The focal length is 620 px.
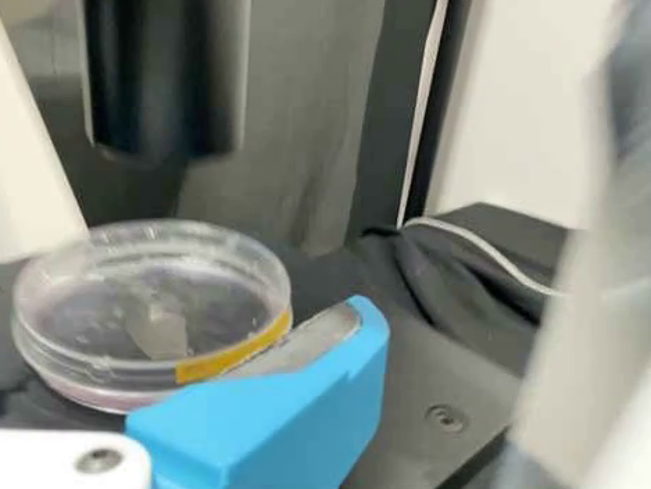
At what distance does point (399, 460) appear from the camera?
0.575 ft

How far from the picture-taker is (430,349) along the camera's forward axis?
226 millimetres

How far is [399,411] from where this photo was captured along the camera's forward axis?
0.634 ft

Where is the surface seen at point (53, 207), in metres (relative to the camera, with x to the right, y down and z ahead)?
(-0.116, -0.016, 0.262)

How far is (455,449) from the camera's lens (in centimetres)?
18.2

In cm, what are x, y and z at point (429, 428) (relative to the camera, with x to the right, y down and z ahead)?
(3.1, 5.5, 18.8)

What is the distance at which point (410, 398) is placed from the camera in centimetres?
20.0

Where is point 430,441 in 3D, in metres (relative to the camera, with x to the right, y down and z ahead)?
(0.030, 0.057, 0.184)

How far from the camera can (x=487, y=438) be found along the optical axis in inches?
7.40

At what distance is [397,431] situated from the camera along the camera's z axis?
0.186m

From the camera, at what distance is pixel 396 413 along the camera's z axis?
7.60 inches

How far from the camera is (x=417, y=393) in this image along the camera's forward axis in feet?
0.664
